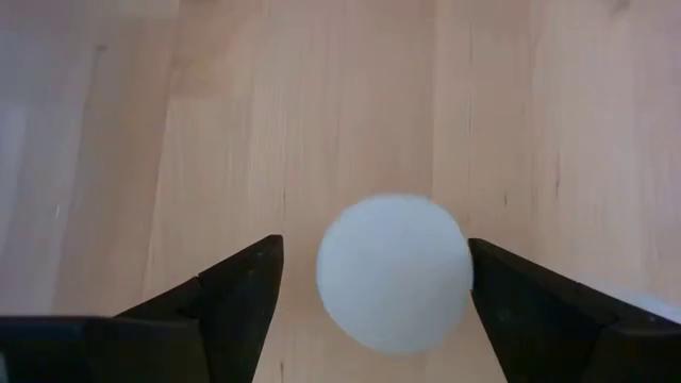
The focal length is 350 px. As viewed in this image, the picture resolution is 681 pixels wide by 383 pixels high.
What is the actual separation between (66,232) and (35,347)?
188 mm

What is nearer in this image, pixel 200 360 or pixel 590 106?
pixel 200 360

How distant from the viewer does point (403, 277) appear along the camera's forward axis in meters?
0.120

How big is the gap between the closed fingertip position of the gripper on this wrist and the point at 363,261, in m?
0.013

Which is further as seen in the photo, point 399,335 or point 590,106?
point 590,106

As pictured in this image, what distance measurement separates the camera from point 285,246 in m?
0.173

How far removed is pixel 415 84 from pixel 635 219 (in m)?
0.123

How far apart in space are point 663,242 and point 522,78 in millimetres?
101

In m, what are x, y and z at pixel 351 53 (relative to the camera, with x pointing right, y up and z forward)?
(0.005, 0.076, 0.185)

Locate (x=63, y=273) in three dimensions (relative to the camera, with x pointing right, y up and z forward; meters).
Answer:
(-0.148, -0.042, 0.180)

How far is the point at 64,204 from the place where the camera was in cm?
18.6

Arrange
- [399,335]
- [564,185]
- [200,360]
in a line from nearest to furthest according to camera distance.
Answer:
[200,360], [399,335], [564,185]

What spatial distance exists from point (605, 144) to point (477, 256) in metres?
0.122

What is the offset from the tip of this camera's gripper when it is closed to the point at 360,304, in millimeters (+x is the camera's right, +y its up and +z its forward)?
(-4, -19, 10)

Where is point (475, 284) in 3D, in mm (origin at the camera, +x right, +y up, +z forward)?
(38, -25, 98)

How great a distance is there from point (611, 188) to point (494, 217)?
0.057m

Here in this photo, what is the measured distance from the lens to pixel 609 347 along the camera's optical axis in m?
0.053

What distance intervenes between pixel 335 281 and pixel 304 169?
7.4cm

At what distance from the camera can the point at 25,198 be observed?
0.189m

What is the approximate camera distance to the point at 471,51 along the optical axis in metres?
0.180

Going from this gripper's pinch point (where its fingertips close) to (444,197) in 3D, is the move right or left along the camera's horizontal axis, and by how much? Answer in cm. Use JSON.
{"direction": "right", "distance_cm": 4.0}

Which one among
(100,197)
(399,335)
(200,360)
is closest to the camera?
(200,360)

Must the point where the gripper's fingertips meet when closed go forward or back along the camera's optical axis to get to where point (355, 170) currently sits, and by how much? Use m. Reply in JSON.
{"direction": "forward", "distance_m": 0.065}

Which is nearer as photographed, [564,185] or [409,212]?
[409,212]

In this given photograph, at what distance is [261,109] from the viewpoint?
0.607 ft

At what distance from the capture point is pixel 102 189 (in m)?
0.186

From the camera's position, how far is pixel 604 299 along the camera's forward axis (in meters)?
0.064
